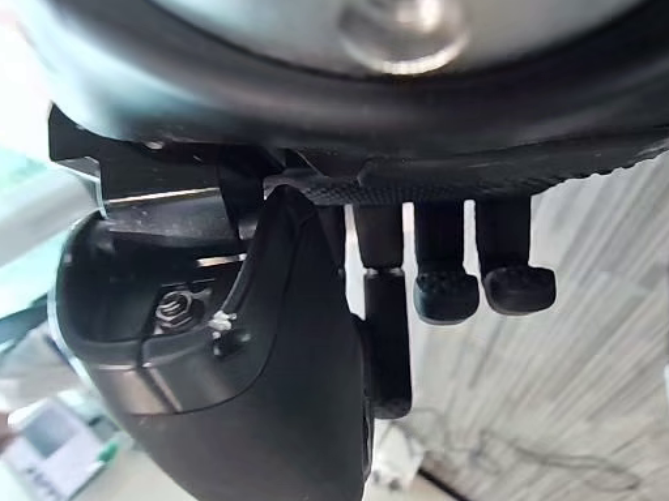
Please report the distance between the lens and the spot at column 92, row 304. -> approx. 0.062 m
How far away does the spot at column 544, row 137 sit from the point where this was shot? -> approx. 0.053 m
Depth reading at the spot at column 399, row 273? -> approx. 0.141 m
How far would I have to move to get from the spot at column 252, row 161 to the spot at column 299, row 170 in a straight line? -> approx. 0.009 m
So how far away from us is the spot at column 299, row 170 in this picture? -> approx. 0.071 m
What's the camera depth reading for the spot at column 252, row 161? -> approx. 0.066 m
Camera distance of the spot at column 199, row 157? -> approx. 0.060 m
